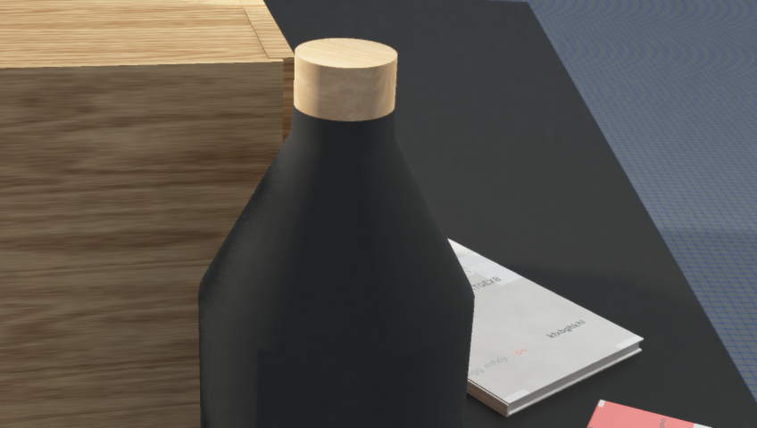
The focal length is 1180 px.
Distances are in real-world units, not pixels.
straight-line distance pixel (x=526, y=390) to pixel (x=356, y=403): 41 cm
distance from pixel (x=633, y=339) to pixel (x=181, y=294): 43 cm
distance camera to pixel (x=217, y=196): 45 cm
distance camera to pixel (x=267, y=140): 45 cm
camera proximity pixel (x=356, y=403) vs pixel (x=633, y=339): pixel (x=356, y=403)
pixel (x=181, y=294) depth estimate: 46 cm
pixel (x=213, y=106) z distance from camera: 43 cm
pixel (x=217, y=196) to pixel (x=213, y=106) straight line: 4 cm
